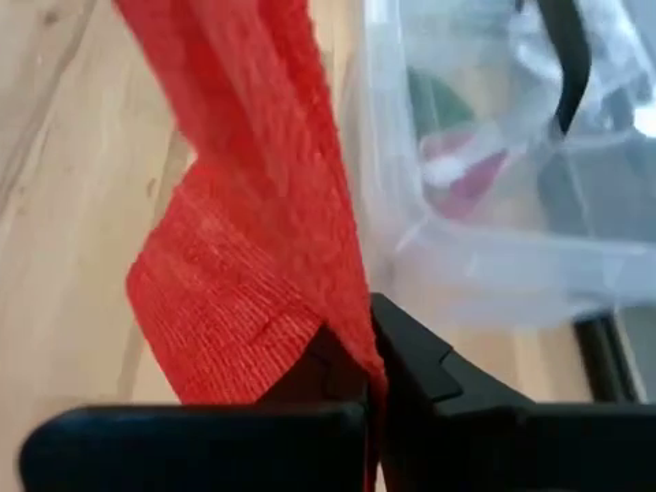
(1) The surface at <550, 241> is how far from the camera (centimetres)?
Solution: Roughly 16.9 centimetres
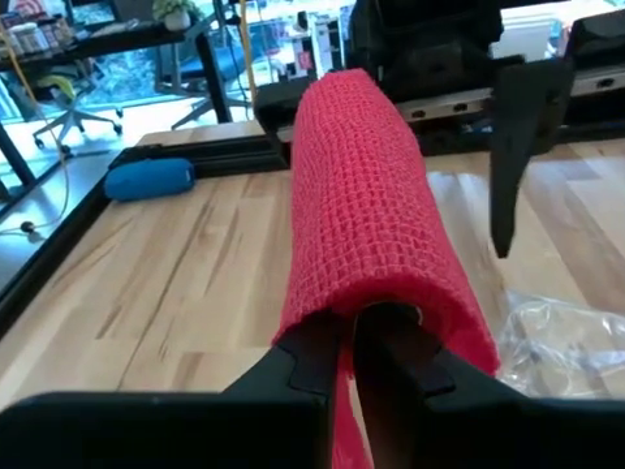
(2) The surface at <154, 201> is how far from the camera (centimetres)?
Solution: Roughly 53.8 centimetres
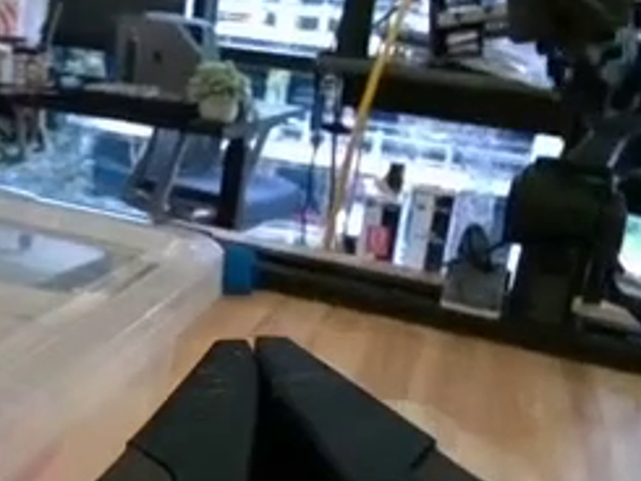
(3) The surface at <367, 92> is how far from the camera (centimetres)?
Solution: Roughly 125.6 centimetres
